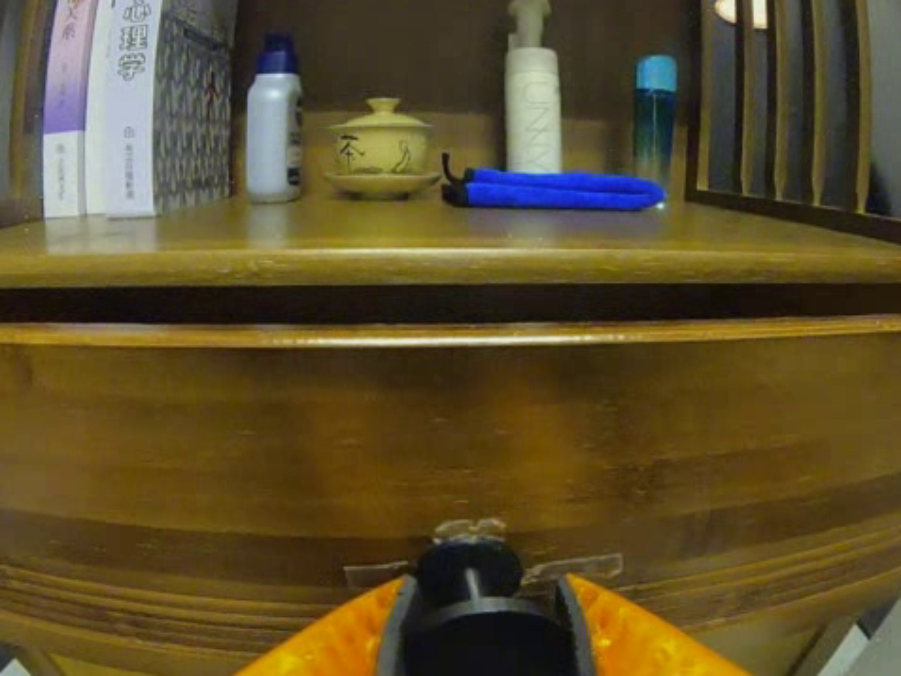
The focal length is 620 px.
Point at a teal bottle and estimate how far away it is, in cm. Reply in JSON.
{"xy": [654, 114], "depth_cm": 44.6}
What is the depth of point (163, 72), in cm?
30.1
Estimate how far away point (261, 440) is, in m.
0.132
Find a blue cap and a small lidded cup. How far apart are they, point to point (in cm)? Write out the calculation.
Blue cap: pixel (278, 55), depth ~ 36.9 cm
Small lidded cup: pixel (380, 148), depth ~ 39.9 cm
Difference across the image ~ 10.2 cm
Depth difference = 39.9 - 36.9 = 3.0 cm
Distance = sqrt(difference across the image**2 + depth difference**2) = sqrt(10.2**2 + 3.0**2) = 10.6 cm
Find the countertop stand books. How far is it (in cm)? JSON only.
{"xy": [138, 63], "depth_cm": 28.3}
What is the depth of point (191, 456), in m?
0.131
